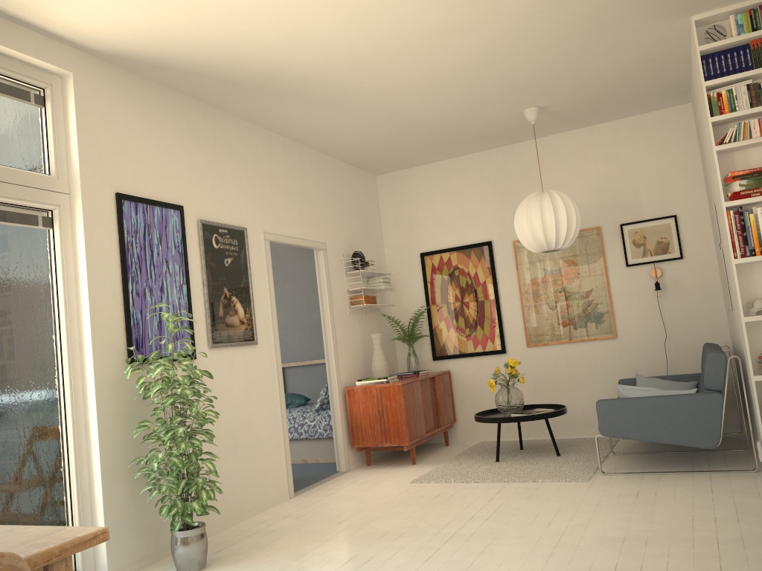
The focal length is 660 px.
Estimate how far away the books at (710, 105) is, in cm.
423.4
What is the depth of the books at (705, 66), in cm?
424.5
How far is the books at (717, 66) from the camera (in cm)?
421.6
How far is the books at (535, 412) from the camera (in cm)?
538.2
